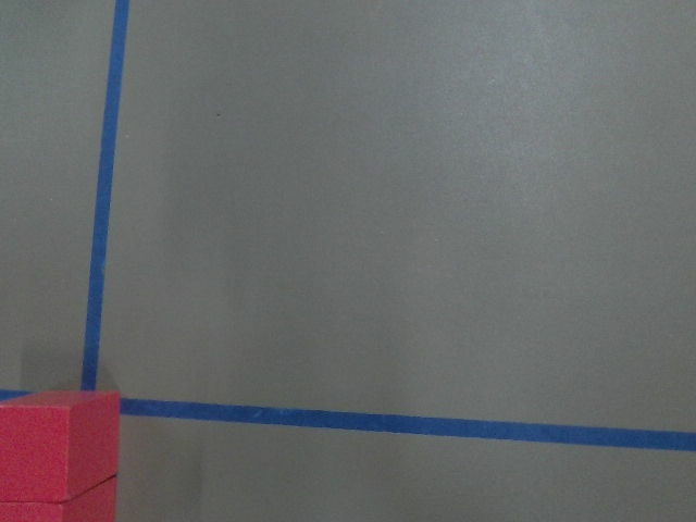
how far is it the spot at pixel (11, 196) to the spot at pixel (665, 454)
[1] 0.433 metres [2] 0.916 metres [3] 1.938 metres [4] 0.204 metres
1

Depth to the spot at pixel (483, 488), please.
[1] 0.283 metres [2] 0.504 metres
1

What is the depth value of the spot at pixel (588, 183)?
[1] 0.295 metres [2] 0.051 metres [3] 0.092 metres [4] 0.164 metres
1

So which is further, the spot at pixel (11, 196) or the spot at pixel (665, 454)?
[1] the spot at pixel (665, 454) [2] the spot at pixel (11, 196)
2

The spot at pixel (634, 506) or the spot at pixel (61, 384): which one is nearer the camera?
[1] the spot at pixel (61, 384) [2] the spot at pixel (634, 506)
2

Depth of the spot at pixel (644, 78) from the viewer?
[1] 0.795 metres [2] 0.486 metres [3] 0.297 metres [4] 0.182 metres
3

How far apart are the spot at pixel (61, 384) and the spot at pixel (588, 183) in real space, point to point?
[1] 0.348 metres [2] 0.541 metres [3] 0.224 metres [4] 0.144 metres
1

